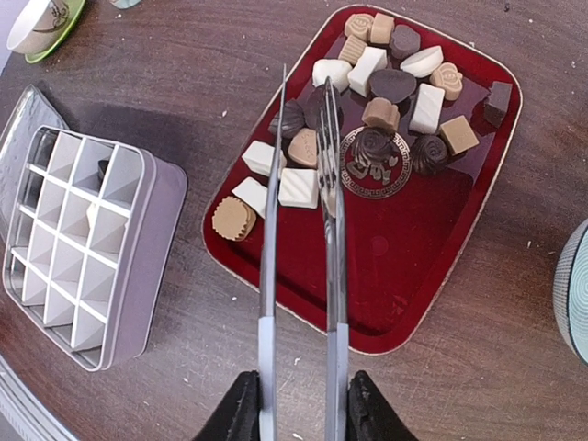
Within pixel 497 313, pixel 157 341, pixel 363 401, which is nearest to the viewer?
pixel 363 401

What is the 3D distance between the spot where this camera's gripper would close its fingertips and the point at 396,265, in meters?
0.14

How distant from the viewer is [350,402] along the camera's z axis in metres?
0.08

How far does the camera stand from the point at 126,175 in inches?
8.90

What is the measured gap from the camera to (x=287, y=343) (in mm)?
219

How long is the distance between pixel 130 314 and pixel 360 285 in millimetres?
177

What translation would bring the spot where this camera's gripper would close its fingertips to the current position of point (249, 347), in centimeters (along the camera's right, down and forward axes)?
(-3.9, 4.5, 13.1)

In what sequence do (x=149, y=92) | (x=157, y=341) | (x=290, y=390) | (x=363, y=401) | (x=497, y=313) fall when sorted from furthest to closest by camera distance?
1. (x=149, y=92)
2. (x=157, y=341)
3. (x=290, y=390)
4. (x=497, y=313)
5. (x=363, y=401)

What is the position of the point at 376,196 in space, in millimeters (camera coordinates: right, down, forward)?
(55, -15, 216)

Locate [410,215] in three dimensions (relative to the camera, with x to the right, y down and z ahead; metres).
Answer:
(0.079, -0.002, 0.211)

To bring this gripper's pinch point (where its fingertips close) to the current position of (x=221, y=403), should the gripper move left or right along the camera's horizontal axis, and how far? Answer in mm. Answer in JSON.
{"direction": "left", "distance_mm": 22}

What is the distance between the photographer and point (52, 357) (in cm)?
26.7

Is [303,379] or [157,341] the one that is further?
[157,341]

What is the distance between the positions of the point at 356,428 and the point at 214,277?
185mm

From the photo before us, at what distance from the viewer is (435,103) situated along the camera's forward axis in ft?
0.65

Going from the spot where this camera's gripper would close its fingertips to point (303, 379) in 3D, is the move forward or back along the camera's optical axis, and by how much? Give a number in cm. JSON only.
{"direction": "forward", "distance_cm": 12.1}

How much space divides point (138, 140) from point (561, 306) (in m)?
0.36

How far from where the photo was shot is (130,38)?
0.29 metres

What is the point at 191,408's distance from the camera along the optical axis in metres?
0.23

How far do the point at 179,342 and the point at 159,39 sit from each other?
12.08 inches

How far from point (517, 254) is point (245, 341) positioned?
8.55 inches

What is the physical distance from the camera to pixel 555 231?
186mm

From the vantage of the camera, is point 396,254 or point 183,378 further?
point 183,378

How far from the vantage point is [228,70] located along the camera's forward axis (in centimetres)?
25.5

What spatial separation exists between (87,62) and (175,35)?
0.14 metres

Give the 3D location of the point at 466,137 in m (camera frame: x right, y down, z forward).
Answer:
(0.116, -0.056, 0.190)
